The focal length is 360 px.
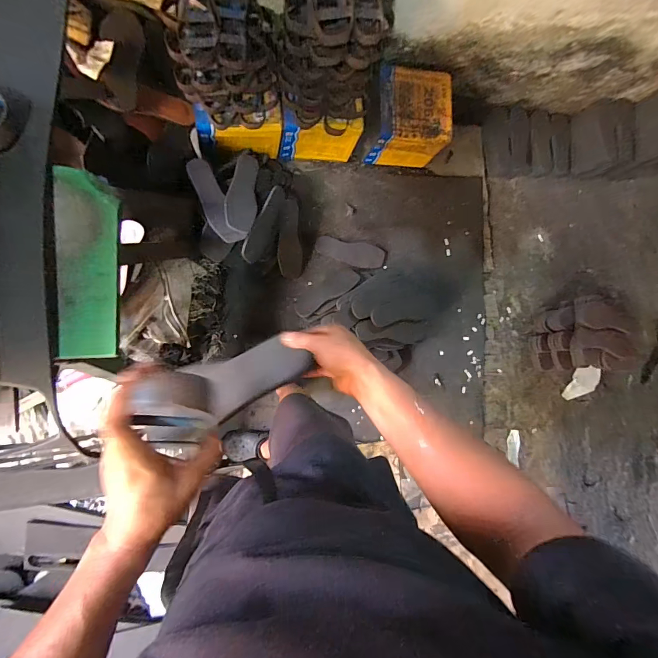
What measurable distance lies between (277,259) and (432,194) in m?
0.67

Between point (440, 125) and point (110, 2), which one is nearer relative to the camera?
point (110, 2)

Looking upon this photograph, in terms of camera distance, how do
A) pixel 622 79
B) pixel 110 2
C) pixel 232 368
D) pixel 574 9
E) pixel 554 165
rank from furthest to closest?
pixel 554 165, pixel 622 79, pixel 574 9, pixel 110 2, pixel 232 368

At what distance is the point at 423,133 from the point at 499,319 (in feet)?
2.55

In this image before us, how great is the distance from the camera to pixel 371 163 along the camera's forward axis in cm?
133.5

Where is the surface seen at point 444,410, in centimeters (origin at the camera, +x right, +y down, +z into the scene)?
(44.1, 31.1, 137.1)

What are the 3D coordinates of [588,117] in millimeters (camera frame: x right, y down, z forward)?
(1050, -856, 1454)

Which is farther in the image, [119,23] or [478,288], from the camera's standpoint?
[478,288]

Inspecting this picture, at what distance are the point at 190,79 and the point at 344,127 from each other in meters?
0.44

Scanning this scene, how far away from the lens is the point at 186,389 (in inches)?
13.02

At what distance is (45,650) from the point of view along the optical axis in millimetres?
273

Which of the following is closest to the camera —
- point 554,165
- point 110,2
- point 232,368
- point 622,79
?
point 232,368

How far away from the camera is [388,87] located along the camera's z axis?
3.808ft

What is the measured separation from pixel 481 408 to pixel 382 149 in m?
1.05

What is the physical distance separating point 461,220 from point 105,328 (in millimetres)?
1336

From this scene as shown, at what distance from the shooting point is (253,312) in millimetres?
1327

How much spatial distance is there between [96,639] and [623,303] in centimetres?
203.2

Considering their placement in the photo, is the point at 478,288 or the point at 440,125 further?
the point at 478,288

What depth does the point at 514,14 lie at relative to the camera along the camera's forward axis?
3.370ft

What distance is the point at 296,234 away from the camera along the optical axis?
1.32m

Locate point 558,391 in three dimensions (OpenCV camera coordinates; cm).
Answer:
(97.0, 26.5, 151.4)

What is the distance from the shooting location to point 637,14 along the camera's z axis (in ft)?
3.37

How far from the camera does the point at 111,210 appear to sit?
0.47 m
